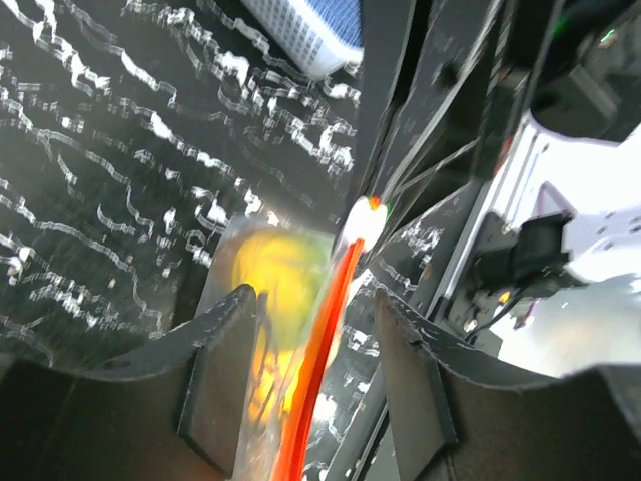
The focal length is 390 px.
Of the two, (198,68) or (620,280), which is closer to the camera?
(198,68)

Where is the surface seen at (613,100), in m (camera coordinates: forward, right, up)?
(0.210, 0.158, 0.078)

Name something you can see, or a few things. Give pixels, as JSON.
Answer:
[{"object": "orange zip strip", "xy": [323, 351]}]

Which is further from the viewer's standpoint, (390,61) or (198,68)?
(198,68)

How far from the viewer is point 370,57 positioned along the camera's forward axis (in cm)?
14.5

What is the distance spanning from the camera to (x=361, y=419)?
0.440 m

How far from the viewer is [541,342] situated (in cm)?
58.9

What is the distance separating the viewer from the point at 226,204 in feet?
1.393

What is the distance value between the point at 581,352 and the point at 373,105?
66.3 cm

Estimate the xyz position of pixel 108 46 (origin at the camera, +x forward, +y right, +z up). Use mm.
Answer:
(406, -224, 208)

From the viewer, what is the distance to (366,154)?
0.149 m

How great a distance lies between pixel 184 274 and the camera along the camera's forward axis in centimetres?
39.0

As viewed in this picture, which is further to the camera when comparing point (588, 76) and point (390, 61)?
point (588, 76)

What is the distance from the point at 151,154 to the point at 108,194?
60 millimetres

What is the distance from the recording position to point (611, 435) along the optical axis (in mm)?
37

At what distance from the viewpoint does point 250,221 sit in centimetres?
43.2

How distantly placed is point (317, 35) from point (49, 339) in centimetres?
39.1

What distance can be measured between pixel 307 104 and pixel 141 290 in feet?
0.980
